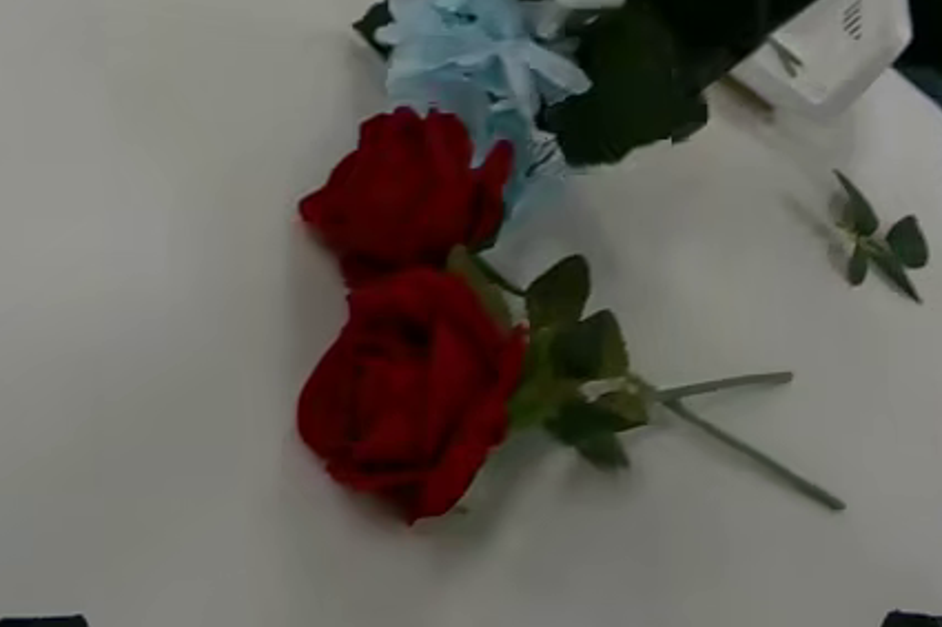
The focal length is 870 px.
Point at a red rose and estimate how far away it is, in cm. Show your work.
Location: (415, 391)
Opposite edges: (359, 487), (470, 290)
Size in pixels = √((470 - 359)² + (487 - 290)²) = 226 px
Physical size ≈ 7.6 cm
Depth = focal length · physical size / size in pixels = 870 · 7.6 / 226 = 29.3 cm
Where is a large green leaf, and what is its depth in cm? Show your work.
Location: (639, 80)
Opposite edges: (548, 119), (679, 60)
Size in pixels = √((679 - 548)² + (119 - 60)²) = 144 px
Physical size ≈ 7.5 cm
Depth = focal length · physical size / size in pixels = 870 · 7.5 / 144 = 45.3 cm
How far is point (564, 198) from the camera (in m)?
0.512
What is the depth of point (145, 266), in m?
0.341
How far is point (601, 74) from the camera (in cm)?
44.0
